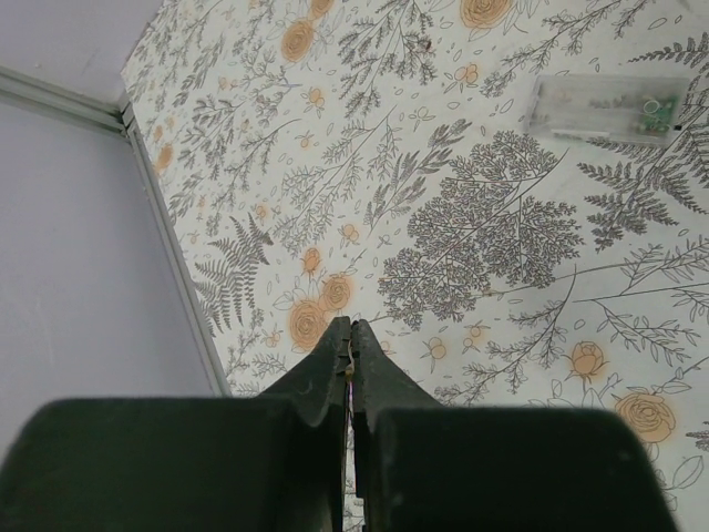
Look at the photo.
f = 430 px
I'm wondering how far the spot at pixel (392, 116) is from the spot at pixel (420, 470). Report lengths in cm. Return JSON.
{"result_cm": 33.5}
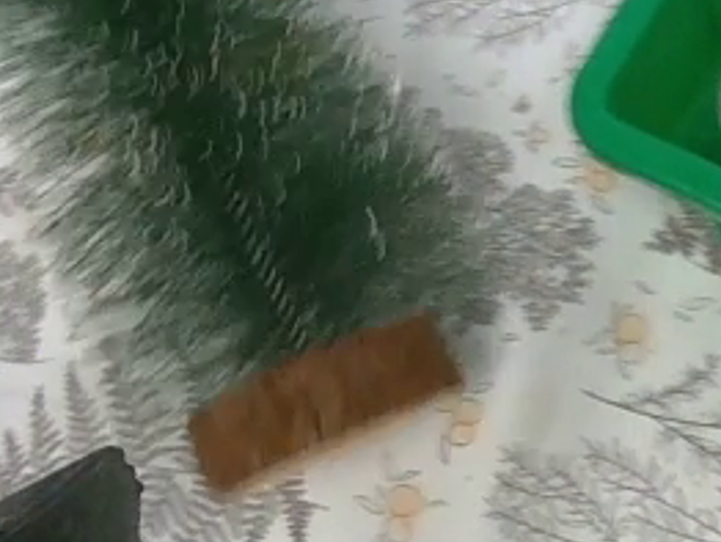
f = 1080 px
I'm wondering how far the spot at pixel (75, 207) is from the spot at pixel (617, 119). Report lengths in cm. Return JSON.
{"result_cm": 24.6}
